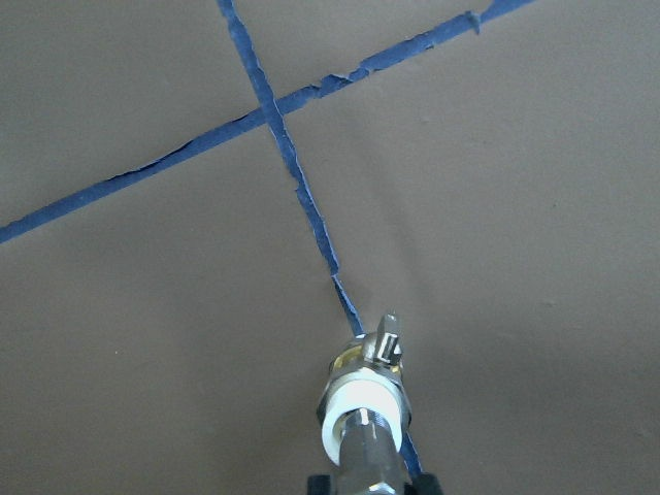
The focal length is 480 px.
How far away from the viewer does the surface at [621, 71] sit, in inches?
About 10.2in.
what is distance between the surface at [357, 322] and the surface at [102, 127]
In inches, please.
About 8.0in.
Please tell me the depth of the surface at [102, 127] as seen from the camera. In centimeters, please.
About 30.2cm.
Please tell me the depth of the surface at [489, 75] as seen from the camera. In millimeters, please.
About 269mm.
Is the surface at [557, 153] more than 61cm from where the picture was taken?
No.
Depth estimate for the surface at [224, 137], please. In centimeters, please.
About 29.2cm.
